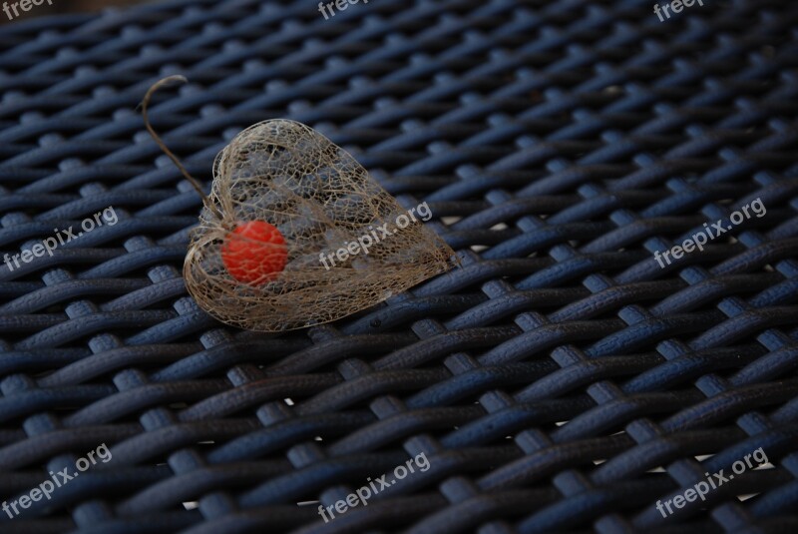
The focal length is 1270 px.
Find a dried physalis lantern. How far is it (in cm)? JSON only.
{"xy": [299, 233], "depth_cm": 25.9}
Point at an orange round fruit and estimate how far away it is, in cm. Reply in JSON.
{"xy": [254, 253], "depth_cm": 23.8}
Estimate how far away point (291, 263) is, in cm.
24.3
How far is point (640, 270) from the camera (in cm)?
26.9
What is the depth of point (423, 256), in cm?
25.7
